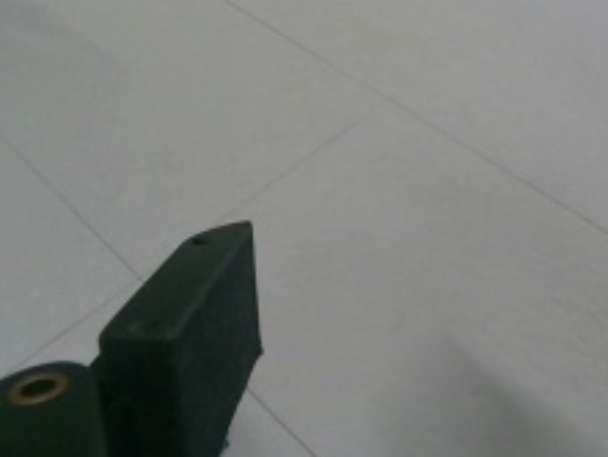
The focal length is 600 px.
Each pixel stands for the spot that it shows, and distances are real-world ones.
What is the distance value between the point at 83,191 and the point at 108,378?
11.5 centimetres

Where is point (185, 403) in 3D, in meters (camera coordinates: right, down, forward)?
(-0.014, 0.021, 0.074)

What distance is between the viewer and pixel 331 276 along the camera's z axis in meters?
0.15

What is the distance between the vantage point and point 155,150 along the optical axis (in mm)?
186

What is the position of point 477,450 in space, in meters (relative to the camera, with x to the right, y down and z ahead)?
(0.037, 0.047, 0.123)

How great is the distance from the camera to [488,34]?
207 millimetres

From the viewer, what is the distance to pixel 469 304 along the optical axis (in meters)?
0.14

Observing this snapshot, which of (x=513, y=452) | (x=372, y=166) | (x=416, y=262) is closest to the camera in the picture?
(x=513, y=452)

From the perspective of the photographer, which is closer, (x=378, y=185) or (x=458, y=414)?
(x=458, y=414)

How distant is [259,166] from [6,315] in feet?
0.24

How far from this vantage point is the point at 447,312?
143 millimetres

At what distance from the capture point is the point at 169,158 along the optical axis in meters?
0.18

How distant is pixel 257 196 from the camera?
17.1 centimetres

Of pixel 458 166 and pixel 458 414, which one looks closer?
pixel 458 414

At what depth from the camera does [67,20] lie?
0.757 ft

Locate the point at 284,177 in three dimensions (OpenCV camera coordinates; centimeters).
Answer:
(-0.5, -1.5, 17.4)

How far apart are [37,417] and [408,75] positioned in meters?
0.16

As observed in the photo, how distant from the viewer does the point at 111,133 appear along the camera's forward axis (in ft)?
0.63

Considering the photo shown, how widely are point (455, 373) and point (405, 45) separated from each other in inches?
4.77

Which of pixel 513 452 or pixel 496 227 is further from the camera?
pixel 496 227

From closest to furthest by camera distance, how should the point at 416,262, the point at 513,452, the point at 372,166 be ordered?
the point at 513,452, the point at 416,262, the point at 372,166

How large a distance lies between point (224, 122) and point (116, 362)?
127mm
